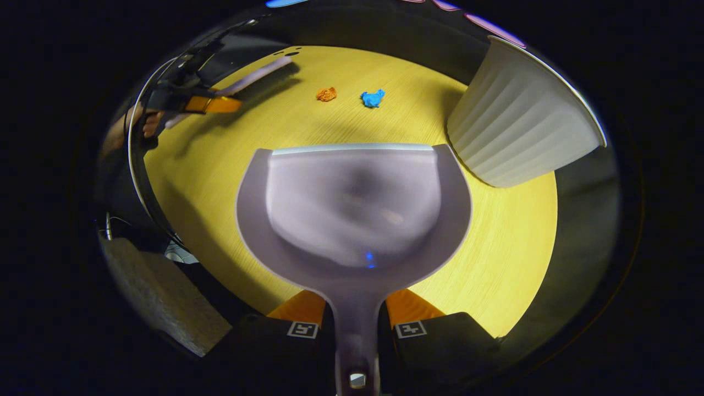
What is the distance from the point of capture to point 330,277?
0.132 meters

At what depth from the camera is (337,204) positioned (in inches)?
6.49

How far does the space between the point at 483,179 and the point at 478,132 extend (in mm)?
95

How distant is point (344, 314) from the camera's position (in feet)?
0.294

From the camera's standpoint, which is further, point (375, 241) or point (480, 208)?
point (480, 208)

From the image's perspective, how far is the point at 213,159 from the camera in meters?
0.228

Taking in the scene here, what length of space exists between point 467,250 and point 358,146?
21.6 cm

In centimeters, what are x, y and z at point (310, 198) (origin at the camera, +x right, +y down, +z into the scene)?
(-4.1, -0.4, 16.5)

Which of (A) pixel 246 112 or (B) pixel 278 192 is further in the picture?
(A) pixel 246 112

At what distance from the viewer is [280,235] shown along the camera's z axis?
0.153 metres

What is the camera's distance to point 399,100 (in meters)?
0.279

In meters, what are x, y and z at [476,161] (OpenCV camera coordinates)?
(0.188, -0.071, 0.215)

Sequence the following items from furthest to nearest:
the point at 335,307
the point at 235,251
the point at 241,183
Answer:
the point at 235,251 > the point at 241,183 > the point at 335,307

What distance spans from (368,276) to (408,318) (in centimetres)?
6.2

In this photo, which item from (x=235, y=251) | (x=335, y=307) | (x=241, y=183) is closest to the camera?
(x=335, y=307)

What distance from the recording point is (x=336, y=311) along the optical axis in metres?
0.089

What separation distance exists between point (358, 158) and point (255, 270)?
0.199m

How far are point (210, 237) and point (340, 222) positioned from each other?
20.6cm

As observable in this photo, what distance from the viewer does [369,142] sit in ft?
0.812

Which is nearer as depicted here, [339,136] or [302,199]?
[302,199]

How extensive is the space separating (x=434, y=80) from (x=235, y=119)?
0.481 m

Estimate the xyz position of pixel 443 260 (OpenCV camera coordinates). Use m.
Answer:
(0.065, 0.048, 0.109)

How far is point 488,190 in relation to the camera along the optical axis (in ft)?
0.772
